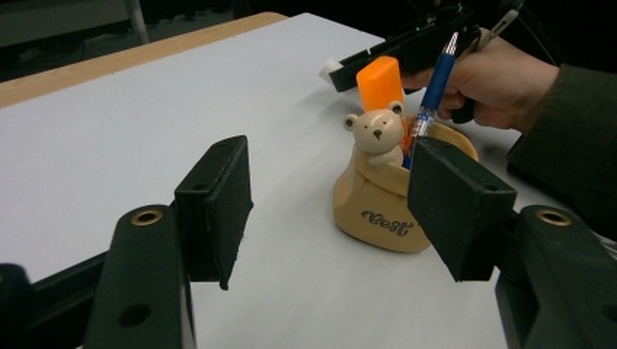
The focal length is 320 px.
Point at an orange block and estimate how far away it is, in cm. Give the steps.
Location: (377, 77)
Edges: (358, 86), (399, 79)
Size in pixels = sqrt((399 - 358)^2 + (86 - 79)^2) = 42 px
Actual size: about 2.5 cm
Depth = focal length * actual size / size in pixels = 320 * 2.5 / 42 = 19.0 cm
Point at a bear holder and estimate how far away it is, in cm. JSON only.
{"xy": [373, 215], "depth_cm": 21.1}
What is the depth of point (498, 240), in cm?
7.5
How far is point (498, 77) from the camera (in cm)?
26.9
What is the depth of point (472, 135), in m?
0.36
